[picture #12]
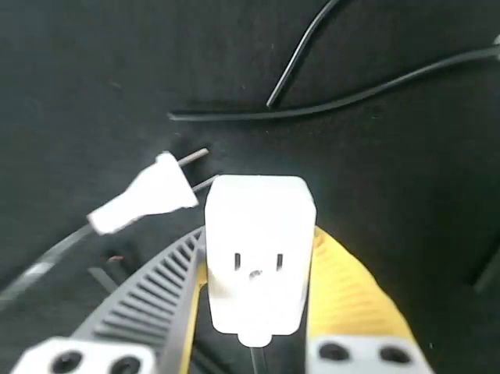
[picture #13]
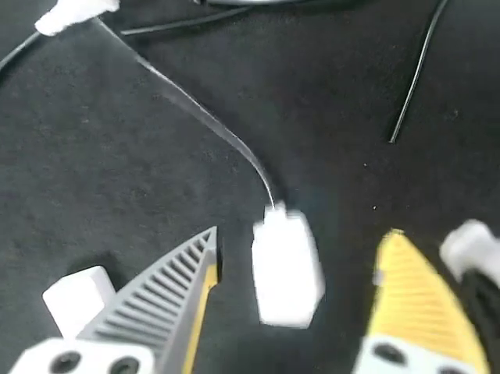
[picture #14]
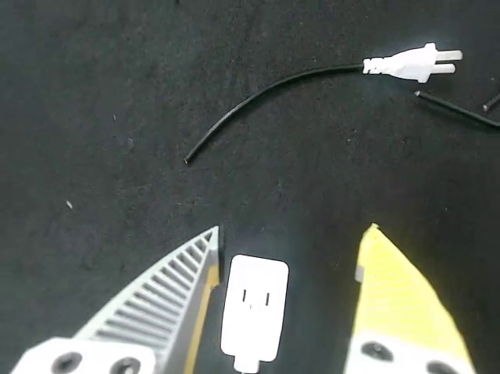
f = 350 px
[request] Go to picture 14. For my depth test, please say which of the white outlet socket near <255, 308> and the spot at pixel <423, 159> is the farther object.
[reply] the spot at pixel <423, 159>
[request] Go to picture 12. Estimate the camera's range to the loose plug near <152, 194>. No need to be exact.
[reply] 143 mm
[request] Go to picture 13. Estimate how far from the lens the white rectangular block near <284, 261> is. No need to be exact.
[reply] 188 mm
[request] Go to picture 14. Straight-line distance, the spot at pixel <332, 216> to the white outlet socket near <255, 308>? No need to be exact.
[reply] 69 mm
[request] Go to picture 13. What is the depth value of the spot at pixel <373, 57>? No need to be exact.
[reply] 189 mm
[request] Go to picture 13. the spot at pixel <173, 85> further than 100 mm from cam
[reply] yes
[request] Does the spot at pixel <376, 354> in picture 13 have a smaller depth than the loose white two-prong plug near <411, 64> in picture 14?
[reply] yes
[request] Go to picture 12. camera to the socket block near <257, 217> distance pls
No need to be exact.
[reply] 99 mm
